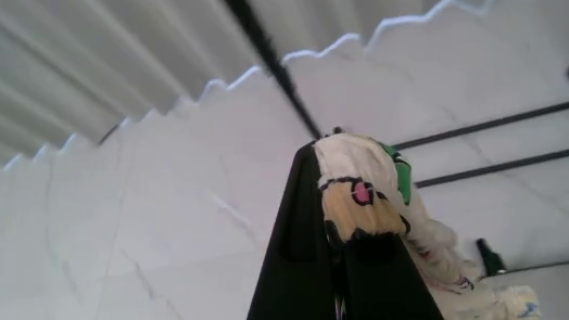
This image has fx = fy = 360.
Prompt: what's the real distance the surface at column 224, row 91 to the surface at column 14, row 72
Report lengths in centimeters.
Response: ~84.0 centimeters.

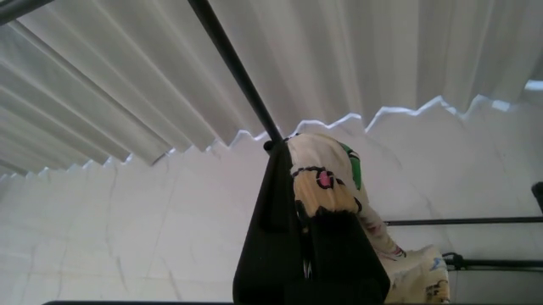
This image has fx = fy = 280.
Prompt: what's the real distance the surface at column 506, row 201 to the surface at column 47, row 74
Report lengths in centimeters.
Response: ~203.9 centimeters.

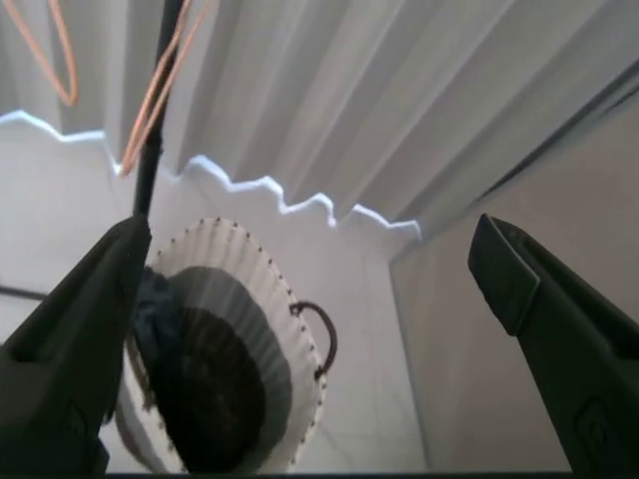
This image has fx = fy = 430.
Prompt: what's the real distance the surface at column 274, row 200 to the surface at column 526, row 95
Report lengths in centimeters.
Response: ~84.1 centimeters.

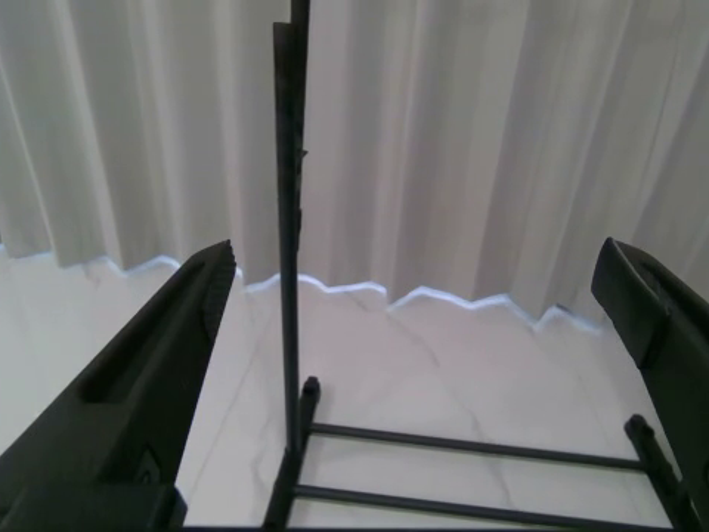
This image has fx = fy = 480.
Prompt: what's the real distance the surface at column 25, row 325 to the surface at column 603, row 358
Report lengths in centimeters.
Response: ~147.0 centimeters.

